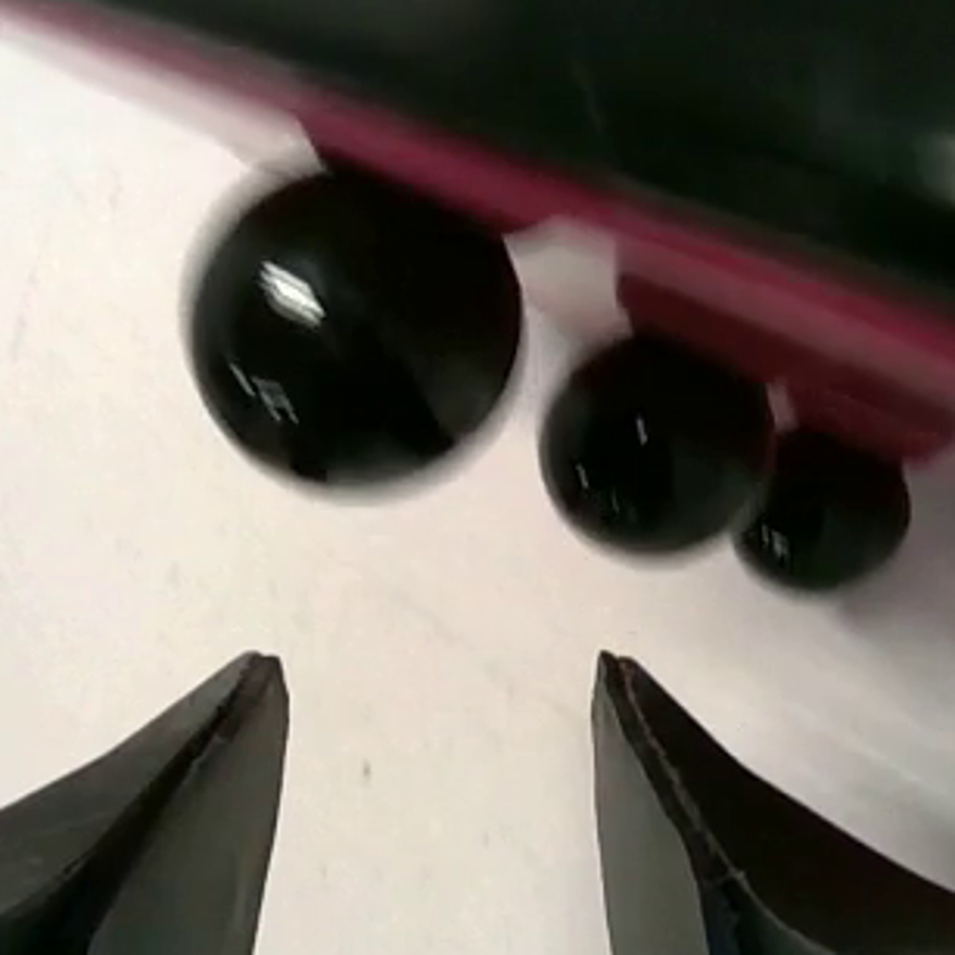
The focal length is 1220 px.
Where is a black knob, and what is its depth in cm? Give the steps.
Location: (353, 312)
Endpoints: (202, 271), (499, 400)
Size in pixels = √((499 − 202)² + (400 − 271)²) = 324 px
Actual size ≈ 2.8 cm
Distance from the camera = focal length × actual size ÷ size in pixels = 1220 × 2.8 ÷ 324 = 10.5 cm
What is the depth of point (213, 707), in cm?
12.1
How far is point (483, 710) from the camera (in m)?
0.283
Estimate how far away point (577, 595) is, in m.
0.272
